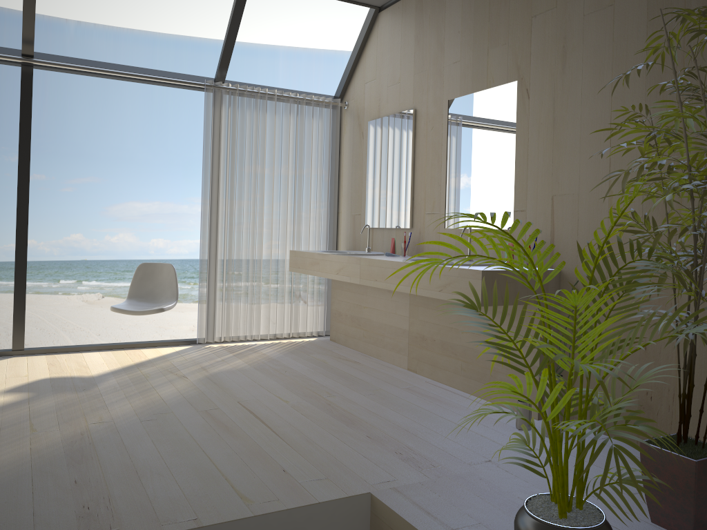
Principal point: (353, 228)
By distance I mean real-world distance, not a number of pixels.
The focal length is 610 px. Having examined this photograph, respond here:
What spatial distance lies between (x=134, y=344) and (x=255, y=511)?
295 centimetres

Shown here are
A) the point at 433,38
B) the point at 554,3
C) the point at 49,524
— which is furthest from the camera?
the point at 433,38

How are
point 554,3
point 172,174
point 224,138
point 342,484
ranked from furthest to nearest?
point 172,174 > point 224,138 > point 554,3 > point 342,484

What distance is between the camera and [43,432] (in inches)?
108

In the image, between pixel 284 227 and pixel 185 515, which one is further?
pixel 284 227

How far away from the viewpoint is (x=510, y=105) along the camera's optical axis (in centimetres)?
358

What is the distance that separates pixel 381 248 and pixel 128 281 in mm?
11010

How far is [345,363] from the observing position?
4.37 m

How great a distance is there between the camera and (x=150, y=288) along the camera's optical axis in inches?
175

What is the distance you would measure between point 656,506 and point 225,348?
134 inches

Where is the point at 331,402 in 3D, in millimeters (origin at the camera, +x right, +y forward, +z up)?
(-123, 3356, -958)

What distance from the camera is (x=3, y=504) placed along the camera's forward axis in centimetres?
204

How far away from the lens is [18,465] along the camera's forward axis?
237 cm

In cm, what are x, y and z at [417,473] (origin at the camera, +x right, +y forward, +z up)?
(25, 241, -96)

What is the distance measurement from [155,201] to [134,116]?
2022 mm

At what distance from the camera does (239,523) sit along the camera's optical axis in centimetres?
198

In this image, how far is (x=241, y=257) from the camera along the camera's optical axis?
4.93 metres

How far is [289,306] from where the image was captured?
16.9 ft

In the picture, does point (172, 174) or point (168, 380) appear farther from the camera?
point (172, 174)

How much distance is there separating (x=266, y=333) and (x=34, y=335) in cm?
1063

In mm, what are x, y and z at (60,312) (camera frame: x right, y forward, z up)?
(-6580, 13722, -1901)

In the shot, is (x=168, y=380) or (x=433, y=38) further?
(x=433, y=38)

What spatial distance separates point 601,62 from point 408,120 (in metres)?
1.68
